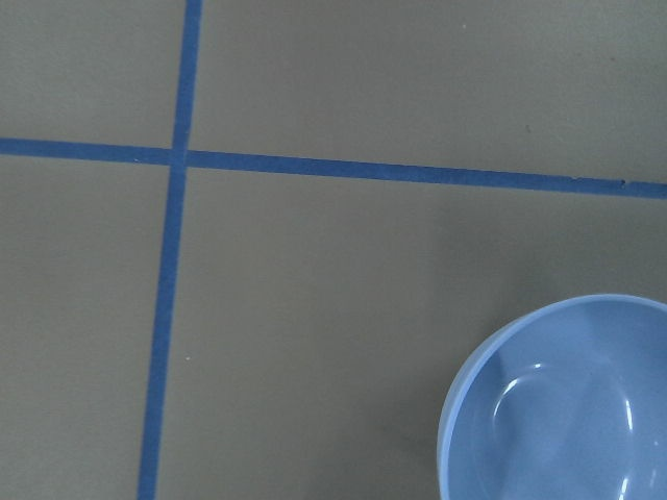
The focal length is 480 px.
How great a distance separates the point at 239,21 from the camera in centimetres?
29.0

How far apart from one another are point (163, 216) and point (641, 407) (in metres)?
0.29

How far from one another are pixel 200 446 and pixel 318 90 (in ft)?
0.71

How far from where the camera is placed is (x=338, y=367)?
27.7cm

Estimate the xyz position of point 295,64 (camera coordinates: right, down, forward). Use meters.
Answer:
(-0.023, -0.113, 0.290)

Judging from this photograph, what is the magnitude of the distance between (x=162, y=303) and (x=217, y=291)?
0.03 metres

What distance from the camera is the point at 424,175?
0.943 ft

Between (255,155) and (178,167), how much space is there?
45mm

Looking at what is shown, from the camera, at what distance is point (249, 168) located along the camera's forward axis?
28.4 centimetres

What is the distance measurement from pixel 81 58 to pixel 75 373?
0.18 meters

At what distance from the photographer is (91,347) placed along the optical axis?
0.893 feet

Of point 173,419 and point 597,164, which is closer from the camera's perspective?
point 173,419

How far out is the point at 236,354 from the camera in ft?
0.90

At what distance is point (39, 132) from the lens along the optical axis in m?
0.28

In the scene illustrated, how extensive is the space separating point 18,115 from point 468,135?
0.27 metres

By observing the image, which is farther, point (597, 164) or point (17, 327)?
point (597, 164)

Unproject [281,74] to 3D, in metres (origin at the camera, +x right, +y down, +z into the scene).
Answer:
(-0.031, -0.106, 0.289)

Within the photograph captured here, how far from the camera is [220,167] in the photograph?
0.28 metres

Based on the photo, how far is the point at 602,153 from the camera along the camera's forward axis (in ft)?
0.96

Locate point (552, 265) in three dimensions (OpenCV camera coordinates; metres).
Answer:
(0.130, 0.008, 0.286)
